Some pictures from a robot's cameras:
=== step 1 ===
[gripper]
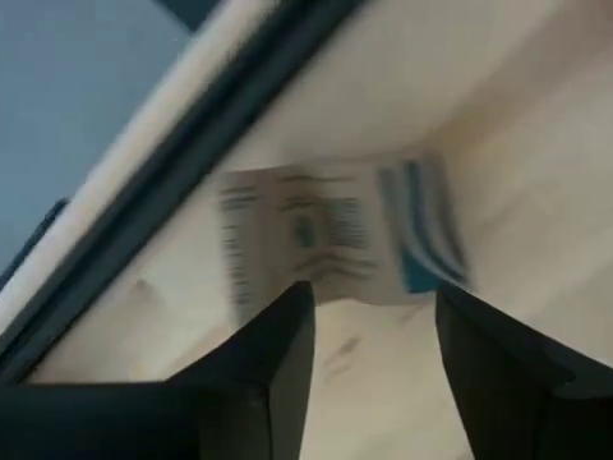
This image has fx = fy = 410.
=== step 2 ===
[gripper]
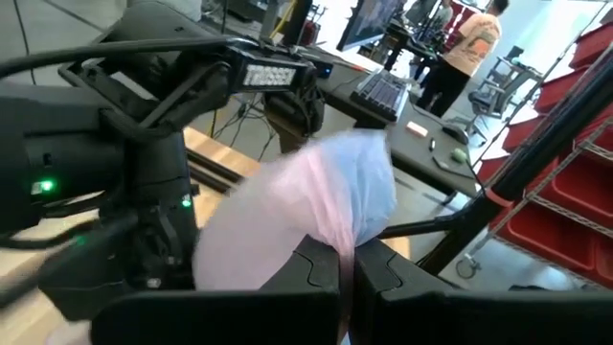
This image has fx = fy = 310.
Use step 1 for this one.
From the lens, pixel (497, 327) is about 7.6 cm away.
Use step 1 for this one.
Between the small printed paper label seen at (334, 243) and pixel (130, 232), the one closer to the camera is the small printed paper label seen at (334, 243).
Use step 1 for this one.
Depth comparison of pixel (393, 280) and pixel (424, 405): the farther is pixel (424, 405).
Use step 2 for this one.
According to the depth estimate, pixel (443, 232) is 67.7 cm from the camera.
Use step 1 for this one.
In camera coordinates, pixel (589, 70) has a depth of 14.4 cm.
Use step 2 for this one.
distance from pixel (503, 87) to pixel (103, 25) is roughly 459.8 cm
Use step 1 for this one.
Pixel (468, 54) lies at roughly 15.4 cm from the camera.
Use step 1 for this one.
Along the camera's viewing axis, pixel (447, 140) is 16.3 cm out.
